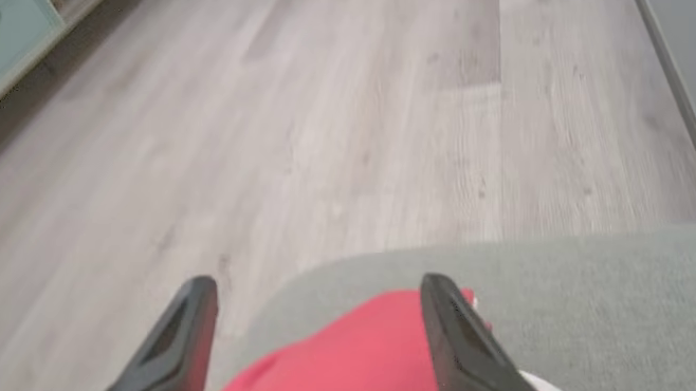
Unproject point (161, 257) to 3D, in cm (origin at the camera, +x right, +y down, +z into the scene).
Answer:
(-37.9, 12.5, 102.2)

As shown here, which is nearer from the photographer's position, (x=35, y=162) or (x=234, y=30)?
(x=35, y=162)

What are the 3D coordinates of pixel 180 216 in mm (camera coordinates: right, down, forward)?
(-364, 45, 1107)

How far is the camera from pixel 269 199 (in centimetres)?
107.0

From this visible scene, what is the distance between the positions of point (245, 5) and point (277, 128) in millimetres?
828

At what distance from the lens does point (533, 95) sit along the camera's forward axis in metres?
1.072

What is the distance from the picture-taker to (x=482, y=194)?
917 mm

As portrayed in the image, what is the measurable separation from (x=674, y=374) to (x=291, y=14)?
164.5 cm

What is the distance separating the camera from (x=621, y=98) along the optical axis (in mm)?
997

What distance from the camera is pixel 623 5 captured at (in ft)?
4.023

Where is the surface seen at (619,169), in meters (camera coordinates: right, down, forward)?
(0.443, -0.041, 0.877)

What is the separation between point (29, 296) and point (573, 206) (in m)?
1.075

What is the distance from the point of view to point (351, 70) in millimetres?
1351

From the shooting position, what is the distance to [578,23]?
121.9cm

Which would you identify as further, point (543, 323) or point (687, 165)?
point (687, 165)

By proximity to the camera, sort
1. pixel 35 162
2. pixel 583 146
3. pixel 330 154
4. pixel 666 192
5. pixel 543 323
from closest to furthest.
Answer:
pixel 543 323, pixel 666 192, pixel 583 146, pixel 330 154, pixel 35 162

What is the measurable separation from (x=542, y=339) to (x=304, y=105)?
3.557 feet

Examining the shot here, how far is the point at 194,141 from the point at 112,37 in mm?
1061

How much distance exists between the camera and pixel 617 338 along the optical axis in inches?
10.38

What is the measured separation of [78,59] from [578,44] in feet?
5.817

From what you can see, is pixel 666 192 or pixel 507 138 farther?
pixel 507 138

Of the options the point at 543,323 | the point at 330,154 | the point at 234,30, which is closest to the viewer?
the point at 543,323

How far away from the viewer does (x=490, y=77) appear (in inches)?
45.50
